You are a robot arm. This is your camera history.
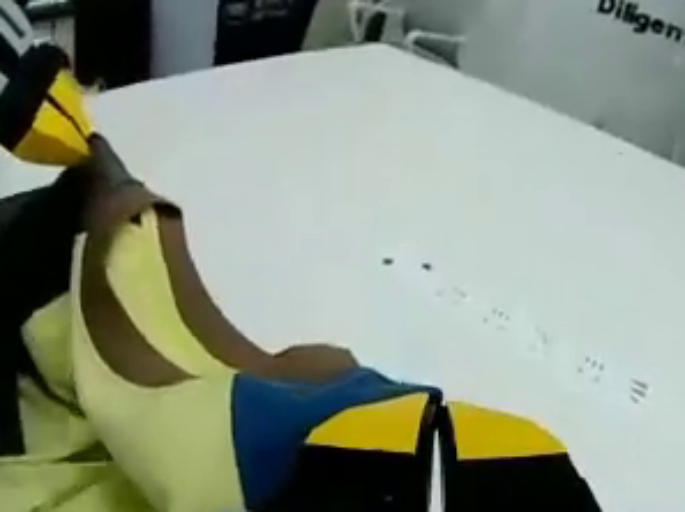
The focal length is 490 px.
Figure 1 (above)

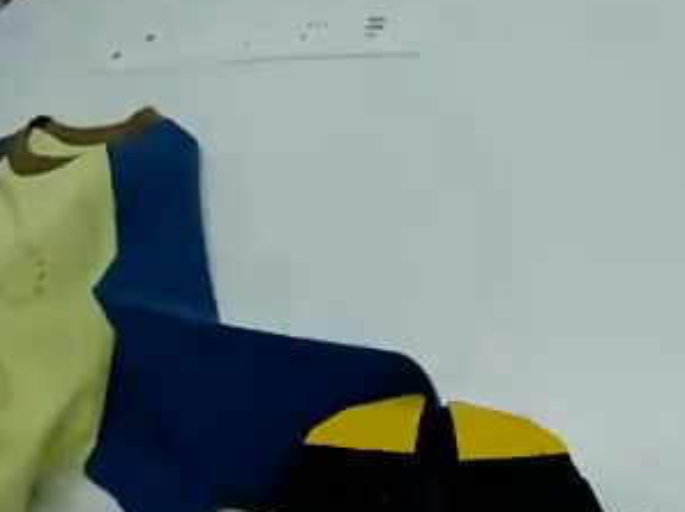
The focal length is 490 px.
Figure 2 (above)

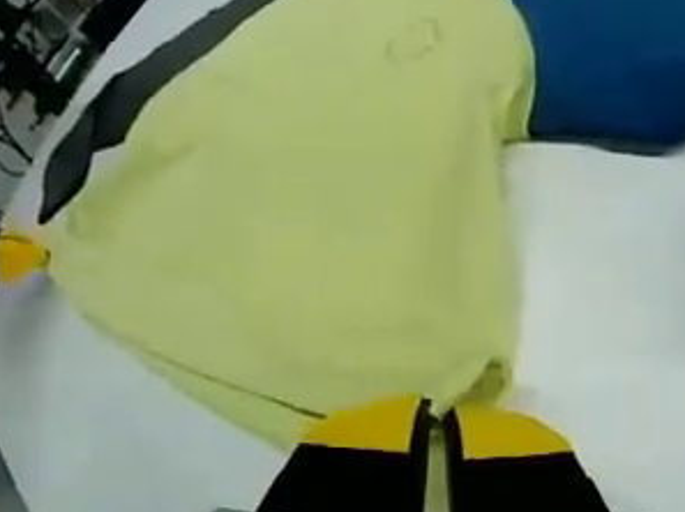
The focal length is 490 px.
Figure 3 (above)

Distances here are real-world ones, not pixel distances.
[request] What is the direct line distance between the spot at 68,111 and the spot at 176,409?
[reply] 548 millimeters
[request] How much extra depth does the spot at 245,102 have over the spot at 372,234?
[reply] 99 millimeters
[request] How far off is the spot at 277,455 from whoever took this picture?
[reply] 177 millimeters
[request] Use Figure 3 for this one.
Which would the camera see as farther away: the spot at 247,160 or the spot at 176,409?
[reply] the spot at 247,160
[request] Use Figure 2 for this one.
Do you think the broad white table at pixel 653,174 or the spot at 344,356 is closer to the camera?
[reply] the spot at 344,356
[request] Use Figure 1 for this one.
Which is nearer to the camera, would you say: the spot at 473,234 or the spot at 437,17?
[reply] the spot at 473,234
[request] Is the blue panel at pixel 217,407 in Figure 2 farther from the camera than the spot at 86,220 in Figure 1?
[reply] no
